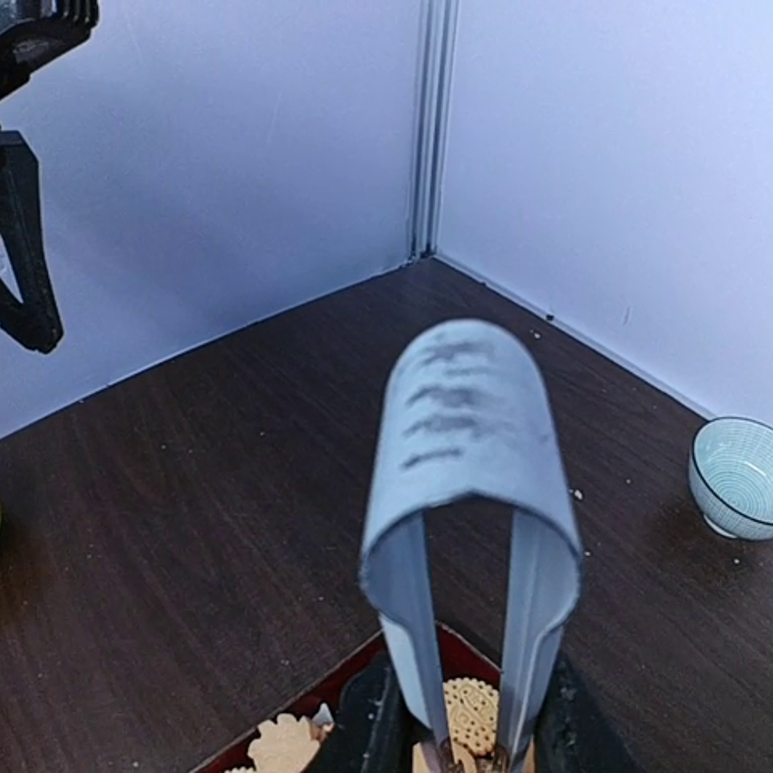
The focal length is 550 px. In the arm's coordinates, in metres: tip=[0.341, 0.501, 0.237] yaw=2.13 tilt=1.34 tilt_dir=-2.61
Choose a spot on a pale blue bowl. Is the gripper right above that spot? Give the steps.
Pale blue bowl: at (752, 479)
Spot straight below the gripper: (474, 675)
Error right in the picture: about 0.252 m
Error up in the picture: about 0.233 m
Picture right, in the arm's axes = (cos(yaw), sin(yaw)) = (cos(2.13), sin(2.13)) = (-0.531, 0.848)
Picture up, in the arm's axes = (-sin(yaw), cos(yaw)) = (-0.848, -0.531)
Move = error right * picture right + error up * picture up = 0.252 * (-0.531, 0.848) + 0.233 * (-0.848, -0.531) = (-0.331, 0.090) m
Goal = tip + move = (0.341, 0.501) + (-0.331, 0.090) = (0.010, 0.591) m
Distance to move = sqrt((-0.331)^2 + 0.090^2) = 0.343 m
Lined up (within 0.02 m)? 0.343 >= 0.02, so no
